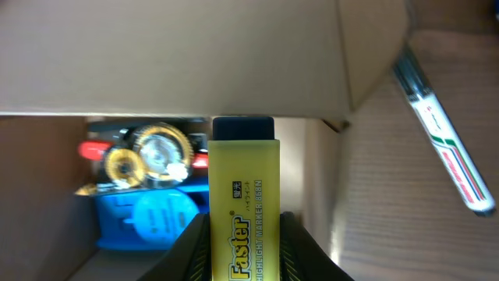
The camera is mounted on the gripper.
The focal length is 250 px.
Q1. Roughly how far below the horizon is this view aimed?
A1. 77 deg

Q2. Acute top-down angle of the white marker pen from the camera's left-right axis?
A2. 58 deg

